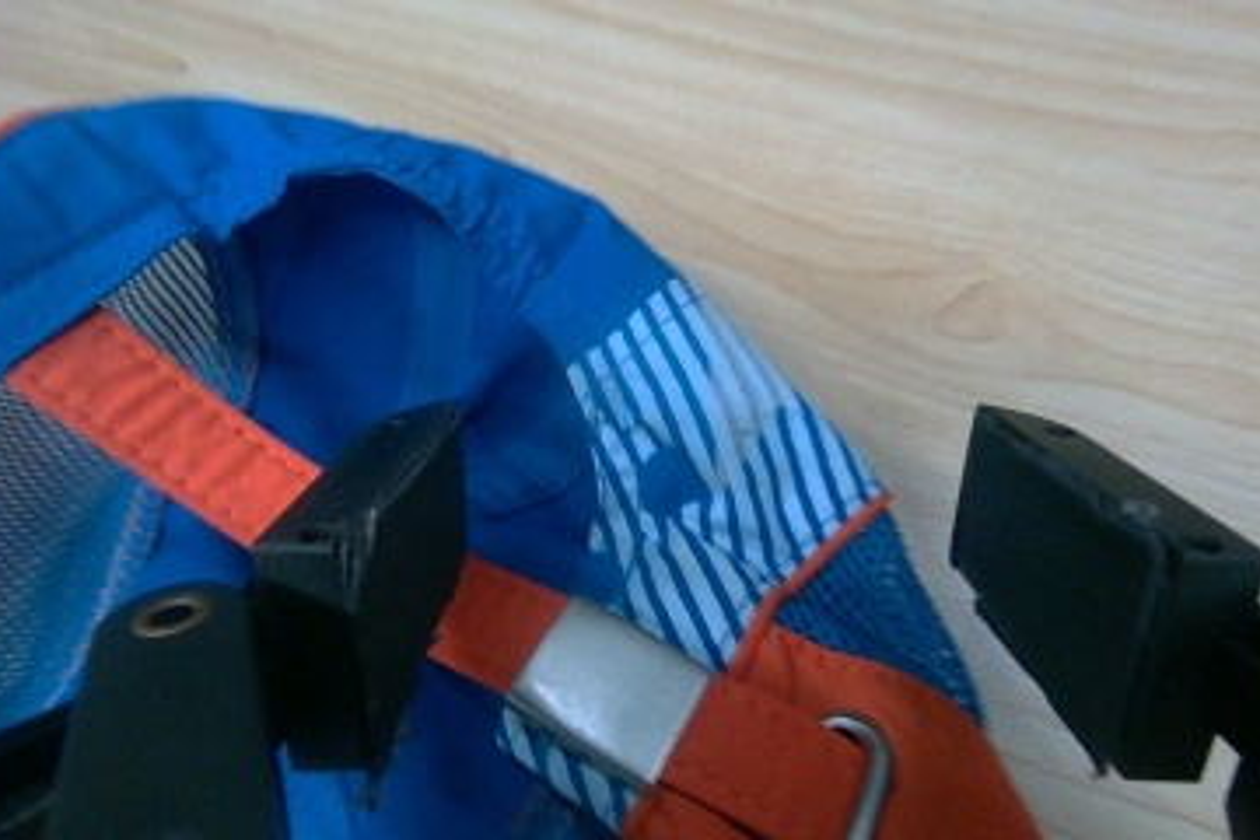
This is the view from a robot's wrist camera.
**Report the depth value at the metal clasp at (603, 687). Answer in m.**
It's 0.089 metres away.

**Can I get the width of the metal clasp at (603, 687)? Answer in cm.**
Approximately 1.9 centimetres.

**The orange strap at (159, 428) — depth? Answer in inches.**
It's roughly 3.8 inches from the lens.

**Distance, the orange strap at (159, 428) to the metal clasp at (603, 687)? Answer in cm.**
I'd say 6.4 centimetres.

